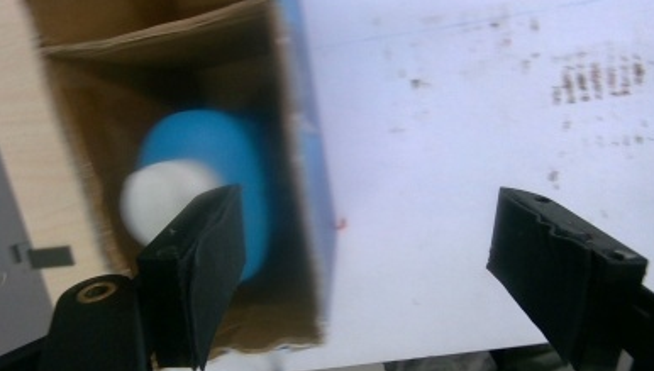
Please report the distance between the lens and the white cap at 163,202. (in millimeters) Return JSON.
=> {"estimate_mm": 136}
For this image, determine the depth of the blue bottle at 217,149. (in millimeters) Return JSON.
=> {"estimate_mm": 156}
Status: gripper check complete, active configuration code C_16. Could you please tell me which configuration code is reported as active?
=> The active configuration code is C_16.
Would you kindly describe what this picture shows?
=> A blurry view between two black gripper fingers shows an open cardboard box holding a rounded blue object with a white part, beside a white surface with brown marks.
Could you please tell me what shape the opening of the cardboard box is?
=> The opening of the cardboard box is roughly rectangular.
